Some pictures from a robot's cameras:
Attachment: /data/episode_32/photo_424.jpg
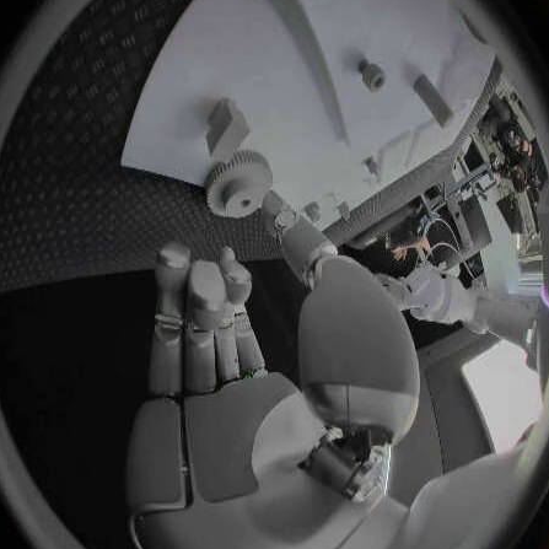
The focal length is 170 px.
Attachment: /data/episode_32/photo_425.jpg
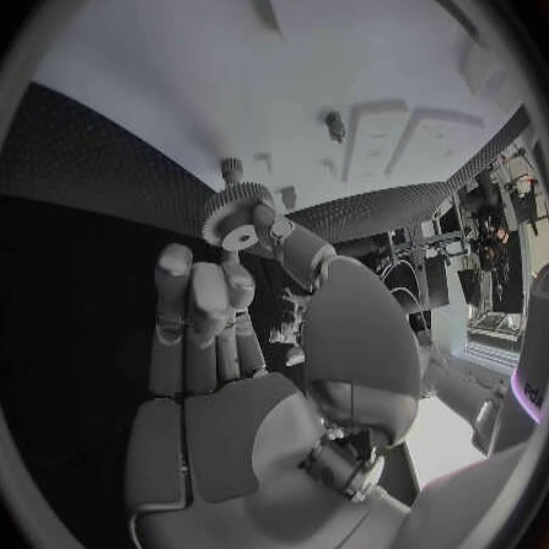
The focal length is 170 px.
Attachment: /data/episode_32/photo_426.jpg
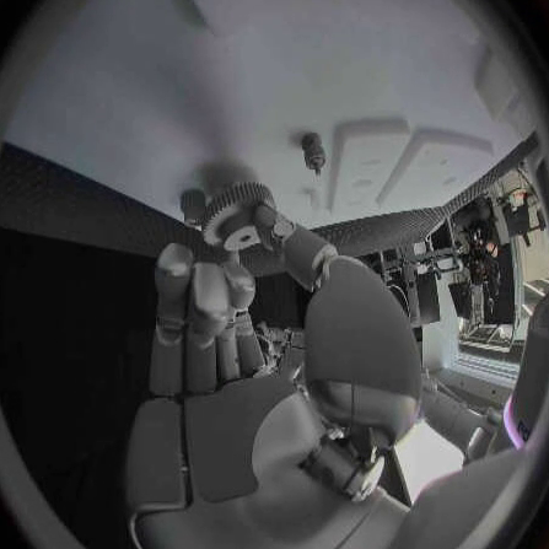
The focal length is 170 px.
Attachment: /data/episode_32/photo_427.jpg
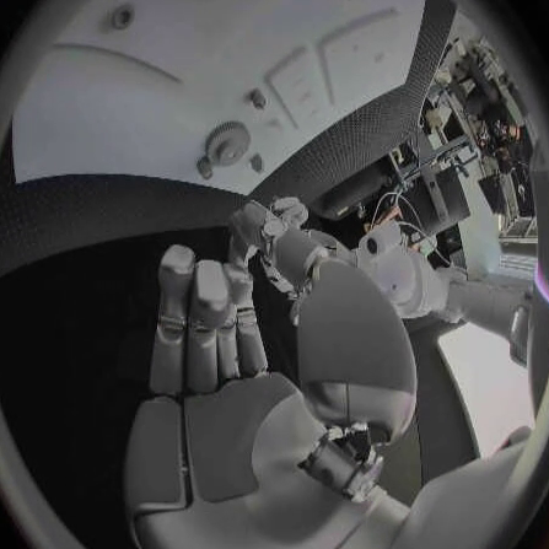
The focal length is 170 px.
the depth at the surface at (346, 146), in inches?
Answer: roughly 14 inches
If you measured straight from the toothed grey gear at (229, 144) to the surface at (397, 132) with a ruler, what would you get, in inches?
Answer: roughly 20 inches
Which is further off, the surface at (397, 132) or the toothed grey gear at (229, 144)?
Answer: the surface at (397, 132)
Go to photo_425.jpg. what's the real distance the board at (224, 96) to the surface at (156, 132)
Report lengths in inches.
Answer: roughly 2 inches
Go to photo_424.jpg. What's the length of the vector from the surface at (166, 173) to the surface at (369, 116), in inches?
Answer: roughly 7 inches
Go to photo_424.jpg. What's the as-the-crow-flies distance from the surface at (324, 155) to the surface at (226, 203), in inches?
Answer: roughly 4 inches
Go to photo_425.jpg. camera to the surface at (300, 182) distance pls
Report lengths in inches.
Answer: roughly 8 inches
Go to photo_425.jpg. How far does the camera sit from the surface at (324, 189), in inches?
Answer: roughly 9 inches
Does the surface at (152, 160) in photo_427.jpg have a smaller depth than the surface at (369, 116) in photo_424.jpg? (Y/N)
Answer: N
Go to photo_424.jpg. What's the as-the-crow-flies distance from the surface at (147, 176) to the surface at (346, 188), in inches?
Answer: roughly 10 inches
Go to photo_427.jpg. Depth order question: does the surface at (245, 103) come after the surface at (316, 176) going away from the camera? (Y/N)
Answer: N
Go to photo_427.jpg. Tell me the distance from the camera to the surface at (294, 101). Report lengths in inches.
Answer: roughly 7 inches
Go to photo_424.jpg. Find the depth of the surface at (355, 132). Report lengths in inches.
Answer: roughly 5 inches
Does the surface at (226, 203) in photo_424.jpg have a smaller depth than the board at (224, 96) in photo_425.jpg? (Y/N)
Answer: N
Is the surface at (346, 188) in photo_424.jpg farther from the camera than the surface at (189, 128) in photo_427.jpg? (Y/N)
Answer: Y
